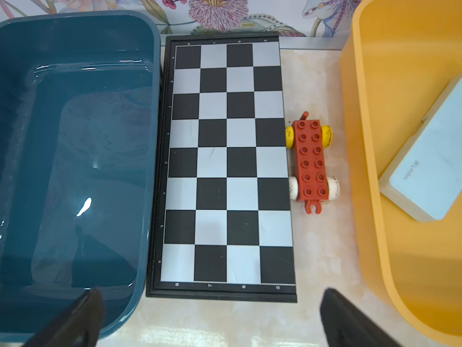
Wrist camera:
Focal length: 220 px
The distance from the fingertips to the yellow tub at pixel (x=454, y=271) is 32.1cm.
